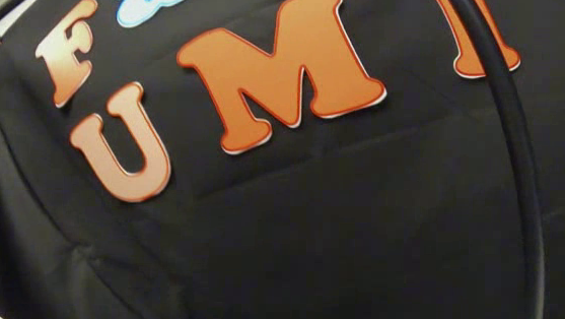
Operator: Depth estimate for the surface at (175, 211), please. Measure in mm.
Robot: 804
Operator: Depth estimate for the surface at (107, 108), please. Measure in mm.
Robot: 785
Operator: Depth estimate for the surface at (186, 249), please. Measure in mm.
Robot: 825
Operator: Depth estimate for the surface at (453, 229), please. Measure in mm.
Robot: 653
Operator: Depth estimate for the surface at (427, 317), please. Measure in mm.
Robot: 707
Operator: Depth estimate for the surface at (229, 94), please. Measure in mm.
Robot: 708
